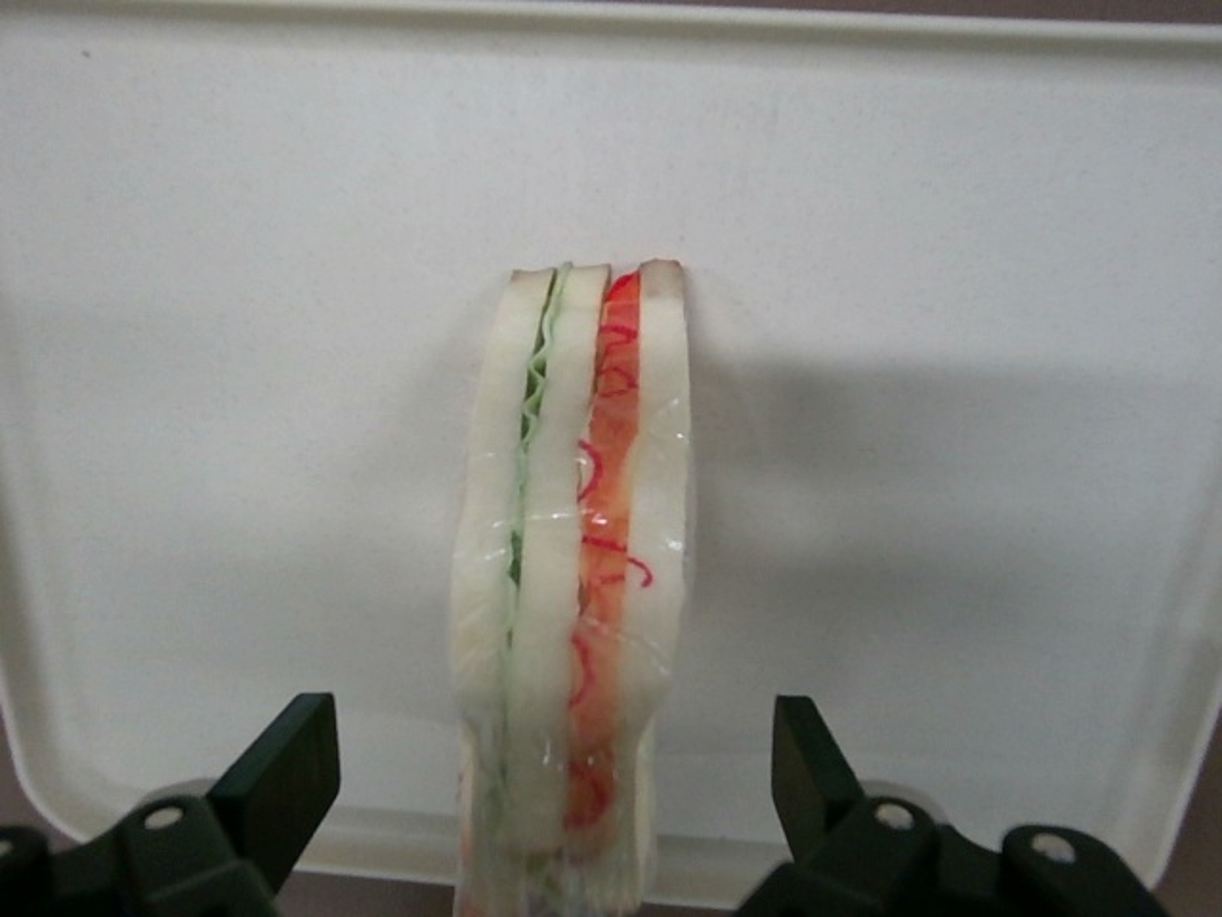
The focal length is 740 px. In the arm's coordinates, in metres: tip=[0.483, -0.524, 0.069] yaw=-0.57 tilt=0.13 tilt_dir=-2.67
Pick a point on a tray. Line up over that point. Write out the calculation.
Tray: pixel (955, 383)
Going straight down, the gripper lands at: (561, 705)
Gap right in the image: about 0.102 m
Gap up in the image: about 0.062 m
Image right, in the arm's axes = (cos(yaw), sin(yaw)) = (cos(-0.57), sin(-0.57)) = (0.842, -0.540)
Image up, in the arm's axes = (-sin(yaw), cos(yaw)) = (0.540, 0.842)
Move = gap right * image right + gap up * image up = 0.102 * (0.842, -0.540) + 0.062 * (0.540, 0.842) = (0.119, -0.003) m
New position = tip + move = (0.483, -0.524) + (0.119, -0.003) = (0.602, -0.527) m
Length of the move = sqrt(0.119^2 + (-0.003)^2) = 0.119 m
Lined up before the move (within 0.02 m)? 0.119 >= 0.02, so no
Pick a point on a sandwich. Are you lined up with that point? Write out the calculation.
Sandwich: pixel (573, 591)
Going straight down, the gripper lands at: (561, 705)
Gap right in the image: about 0.004 m
Gap up in the image: about 0.030 m
Image right, in the arm's axes = (cos(yaw), sin(yaw)) = (cos(-0.57), sin(-0.57)) = (0.842, -0.540)
Image up, in the arm's axes = (-sin(yaw), cos(yaw)) = (0.540, 0.842)
Move = gap right * image right + gap up * image up = 0.004 * (0.842, -0.540) + 0.030 * (0.540, 0.842) = (0.020, 0.023) m
New position = tip + move = (0.483, -0.524) + (0.020, 0.023) = (0.503, -0.501) m
Length of the move = sqrt(0.020^2 + 0.023^2) = 0.030 m
Lined up (within 0.02 m)? 0.030 >= 0.02, so no
